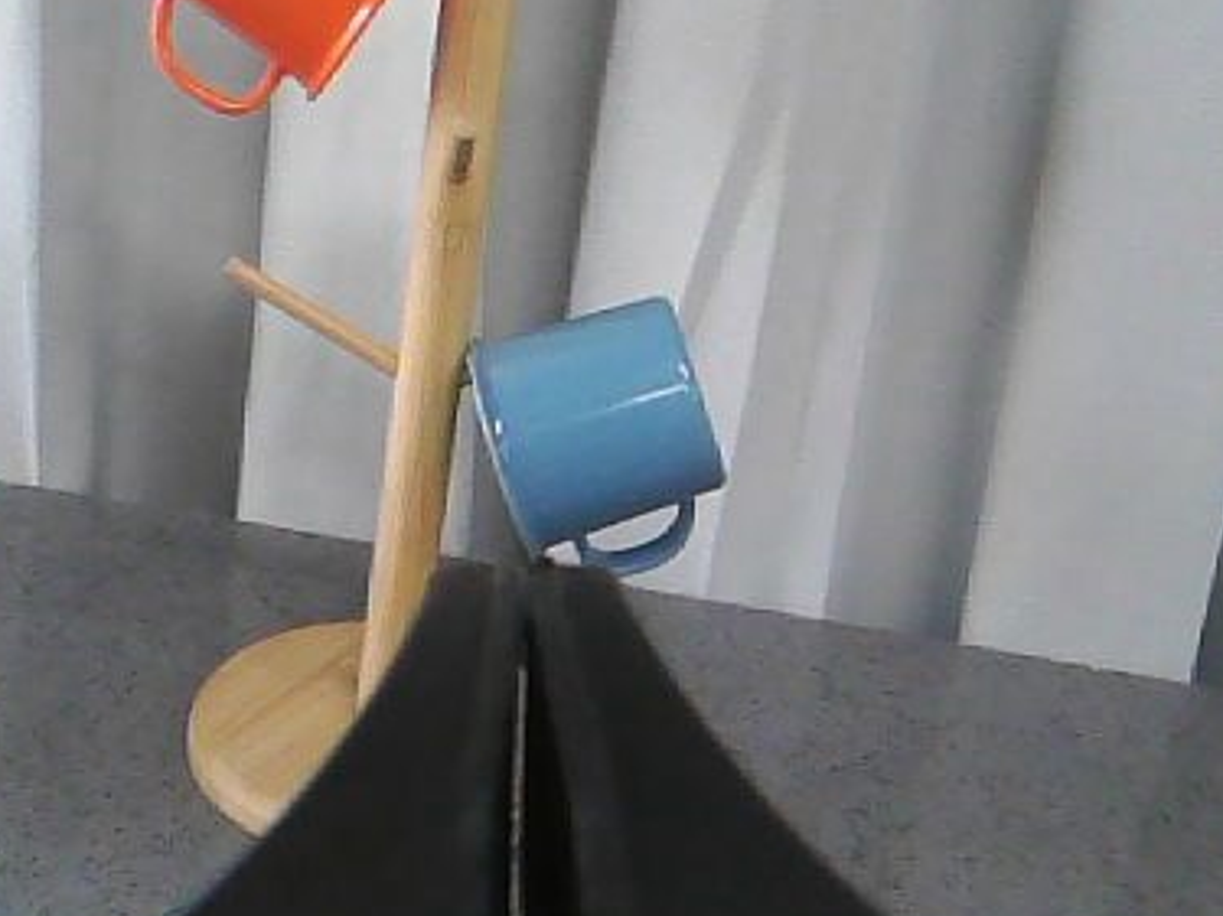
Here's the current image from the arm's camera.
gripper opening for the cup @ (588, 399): 6.8 cm.
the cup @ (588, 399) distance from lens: 49.4 cm.
